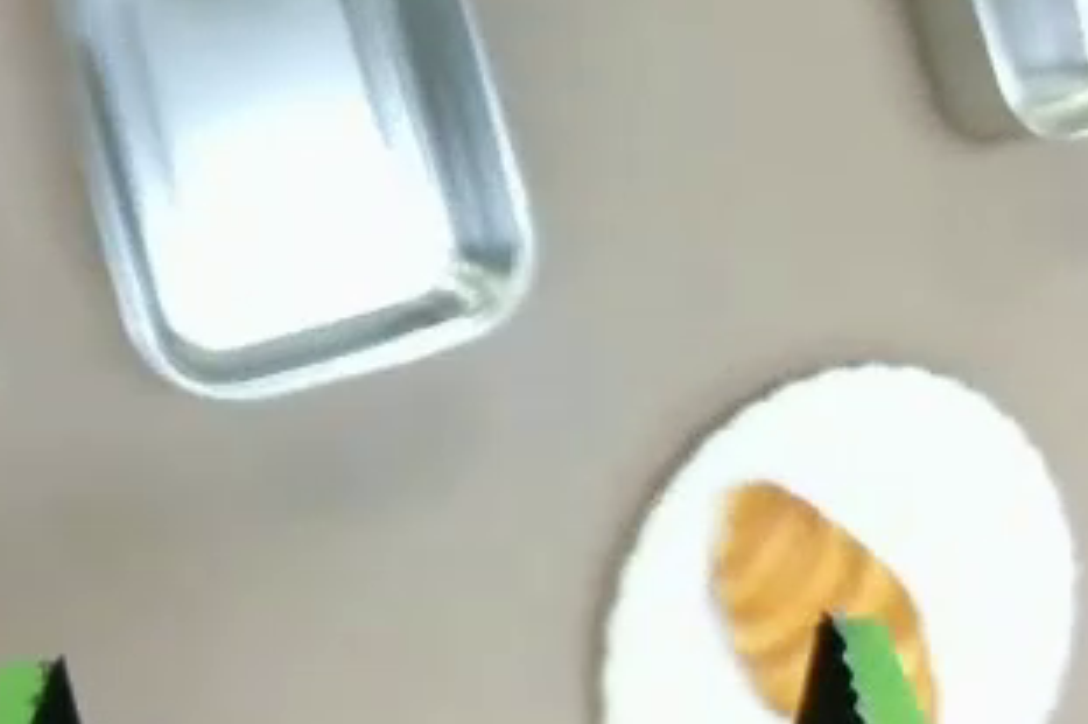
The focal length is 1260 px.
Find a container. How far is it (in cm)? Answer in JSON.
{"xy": [278, 92], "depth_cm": 44.0}
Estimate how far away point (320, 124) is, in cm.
44.3
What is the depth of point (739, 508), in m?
0.464
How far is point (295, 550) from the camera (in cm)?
44.4
